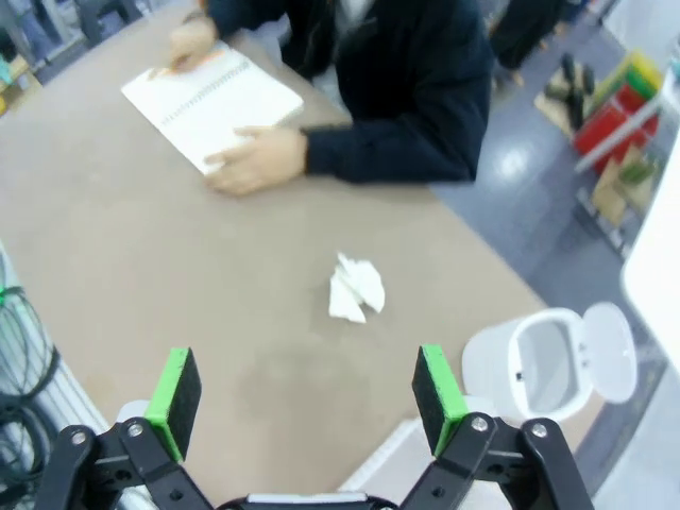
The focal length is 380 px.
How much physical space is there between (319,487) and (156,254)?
393 mm

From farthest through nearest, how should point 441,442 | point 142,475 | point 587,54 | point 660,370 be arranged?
point 587,54 → point 660,370 → point 441,442 → point 142,475

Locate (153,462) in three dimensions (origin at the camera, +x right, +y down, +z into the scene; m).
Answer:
(-0.045, 0.047, 0.077)

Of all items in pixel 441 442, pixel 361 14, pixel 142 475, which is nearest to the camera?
pixel 142 475

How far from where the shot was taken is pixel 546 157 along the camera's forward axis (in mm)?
1757

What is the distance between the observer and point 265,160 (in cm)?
52.6

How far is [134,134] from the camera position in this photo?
564 mm

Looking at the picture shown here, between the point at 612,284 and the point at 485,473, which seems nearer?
the point at 485,473

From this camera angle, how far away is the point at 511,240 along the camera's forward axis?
5.223 ft

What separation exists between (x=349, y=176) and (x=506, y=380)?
35.0 cm

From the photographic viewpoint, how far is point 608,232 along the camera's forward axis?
5.380 feet

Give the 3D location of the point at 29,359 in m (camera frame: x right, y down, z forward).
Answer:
(-0.606, 0.185, 0.562)

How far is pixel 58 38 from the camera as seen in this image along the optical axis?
166.0cm

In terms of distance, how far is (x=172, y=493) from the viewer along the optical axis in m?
0.069

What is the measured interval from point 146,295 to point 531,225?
1.630m

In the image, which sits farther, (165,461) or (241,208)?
(241,208)

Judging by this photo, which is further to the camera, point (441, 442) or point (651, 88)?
point (651, 88)

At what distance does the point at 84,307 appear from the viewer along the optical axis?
1.572ft

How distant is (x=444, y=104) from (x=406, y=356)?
36.6 centimetres

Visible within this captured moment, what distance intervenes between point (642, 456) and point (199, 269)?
190.1cm

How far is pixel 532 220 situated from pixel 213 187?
1541mm

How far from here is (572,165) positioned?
1.766 meters

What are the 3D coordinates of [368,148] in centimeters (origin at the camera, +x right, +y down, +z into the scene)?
(3.9, -16.5, 53.2)
